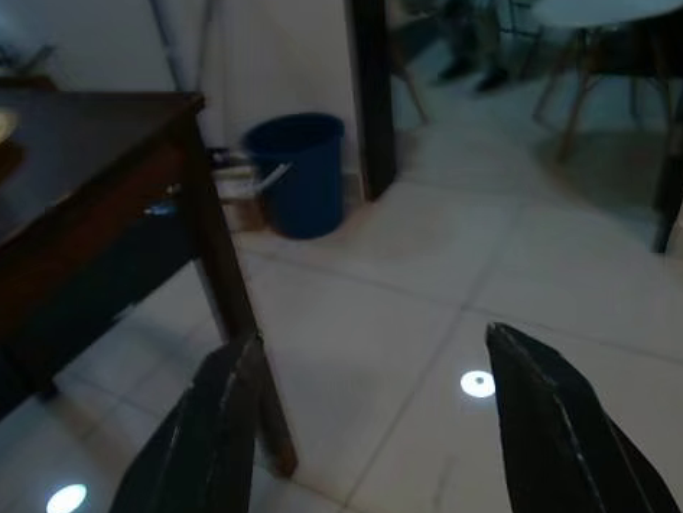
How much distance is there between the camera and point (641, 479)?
0.073 metres

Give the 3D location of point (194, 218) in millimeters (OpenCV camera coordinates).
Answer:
(-171, -43, 683)

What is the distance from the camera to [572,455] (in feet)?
0.249

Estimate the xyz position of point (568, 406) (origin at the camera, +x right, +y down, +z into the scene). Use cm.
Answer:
(3.1, 2.1, 8.1)

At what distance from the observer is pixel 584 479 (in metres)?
0.073

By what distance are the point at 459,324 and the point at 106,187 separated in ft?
2.877

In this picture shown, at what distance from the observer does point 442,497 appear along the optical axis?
3.031 feet

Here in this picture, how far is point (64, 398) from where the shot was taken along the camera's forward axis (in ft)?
3.873

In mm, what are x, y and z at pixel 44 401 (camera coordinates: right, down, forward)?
(-608, 295, 1181)

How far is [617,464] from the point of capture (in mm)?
74

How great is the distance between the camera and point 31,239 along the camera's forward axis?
45.4 centimetres

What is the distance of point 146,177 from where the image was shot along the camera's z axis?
1.851 ft

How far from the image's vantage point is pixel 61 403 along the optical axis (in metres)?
1.170
